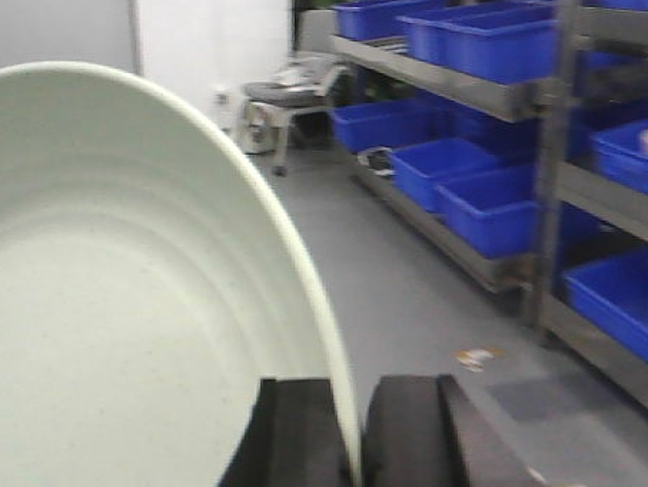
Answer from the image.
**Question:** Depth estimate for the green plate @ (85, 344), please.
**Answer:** 7.1 inches.

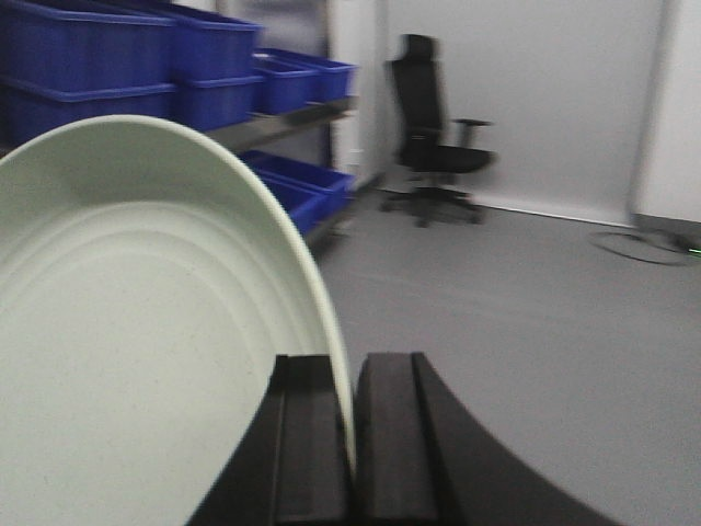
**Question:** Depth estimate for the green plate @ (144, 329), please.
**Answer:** 7.0 inches.

